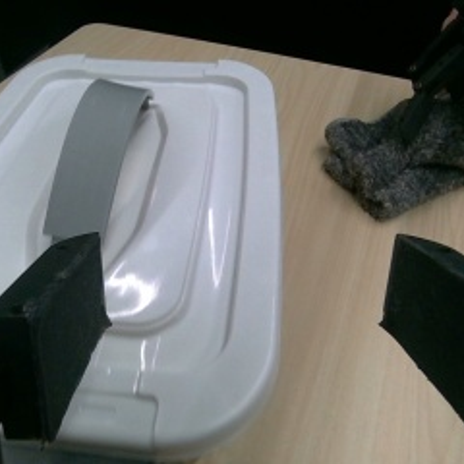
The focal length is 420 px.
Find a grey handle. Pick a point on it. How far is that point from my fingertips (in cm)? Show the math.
Where the fingertips would meet: at (244, 259), depth ≈ 11.4 cm
Grey handle: at (89, 153), depth ≈ 17.4 cm
Ahead = object depth − fingertip depth = 17.4 − 11.4 = 6.0 cm
Right of the fingertips ≈ -5.9 cm
Down from the fingertips ≈ -4.0 cm
Distance = √(ahead² + right² + down²) = √(6.0² + (-5.9)² + (-4.0)²) = 9.3 cm
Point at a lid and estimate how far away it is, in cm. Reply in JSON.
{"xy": [186, 145], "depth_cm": 22.6}
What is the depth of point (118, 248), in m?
0.176
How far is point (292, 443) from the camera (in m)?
0.248
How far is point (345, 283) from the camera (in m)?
0.323
